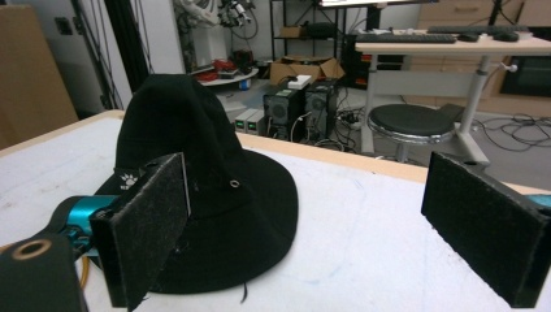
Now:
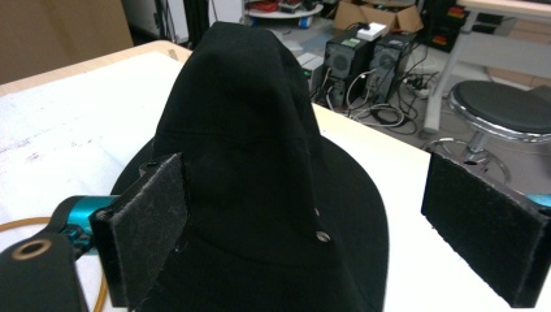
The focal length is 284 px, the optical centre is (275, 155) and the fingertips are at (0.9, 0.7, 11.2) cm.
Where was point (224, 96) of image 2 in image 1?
[160, 112]
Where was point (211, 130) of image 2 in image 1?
[155, 137]
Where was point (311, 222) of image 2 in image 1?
[225, 176]
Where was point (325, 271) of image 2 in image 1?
[243, 210]
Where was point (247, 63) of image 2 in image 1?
[172, 89]
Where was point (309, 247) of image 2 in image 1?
[229, 196]
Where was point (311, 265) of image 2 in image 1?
[233, 209]
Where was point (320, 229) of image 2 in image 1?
[232, 178]
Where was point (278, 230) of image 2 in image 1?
[210, 193]
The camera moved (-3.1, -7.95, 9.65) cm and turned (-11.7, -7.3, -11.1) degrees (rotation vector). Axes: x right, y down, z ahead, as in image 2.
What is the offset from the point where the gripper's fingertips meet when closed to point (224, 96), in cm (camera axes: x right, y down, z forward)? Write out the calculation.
Match in image 1: (160, 112)
Lens distortion: small
Without the rotation = (160, 112) rotated by (11.7, 7.3, 11.1) degrees = (211, 34)
Parallax in y = 34 − 96 = -62 px
Pixels from centre = 34 − 155 = -121 px
Depth = (focal length × move down − pixels from centre × move ahead) / parallax = (284 × (-7.95) − (-121) × 9.65) / (-62) = (-2257.8 − (-1167.65)) / (-62) = -1090.15 / (-62) = 17.6 cm
Right of the camera = (x − centre x) × depth / focal length = (224 − 275) × 17.6 / 284 = -3.2 cm
Down from the camera = (y − centre y) × depth / focal length = (96 − 155) × 17.6 / 284 = -3.7 cm
From the fingertips = (right, down, depth) − fingertips = (-3.2, -3.7, 17.6) − (0.9, 0.7, 11.2) = (-4.1, -4.4, 6.4) cm
If I closed now, would that point be between the fingertips? no
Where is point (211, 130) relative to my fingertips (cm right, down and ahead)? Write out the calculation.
Match in image 1: (155, 137)
Lens distortion: small
Without the rotation = (155, 137) rotated by (11.7, 7.3, 11.1) degrees = (203, 60)
Parallax in y = 60 − 130 = -70 px
Pixels from centre = 60 − 155 = -95 px
Depth = (focal length × move down − pixels from centre × move ahead) / parallax = (284 × (-7.95) − (-95) × 9.65) / (-70) = (-2257.8 − (-916.75)) / (-70) = -1341.05 / (-70) = 19.2 cm
Right of the camera = (x − centre x) × depth / focal length = (211 − 275) × 19.2 / 284 = -4.3 cm
Down from the camera = (y − centre y) × depth / focal length = (130 − 155) × 19.2 / 284 = -1.7 cm
From the fingertips = (right, down, depth) − fingertips = (-4.3, -1.7, 19.2) − (0.9, 0.7, 11.2) = (-5.2, -2.4, 8.0) cm
If I closed now, would that point be between the fingertips? no
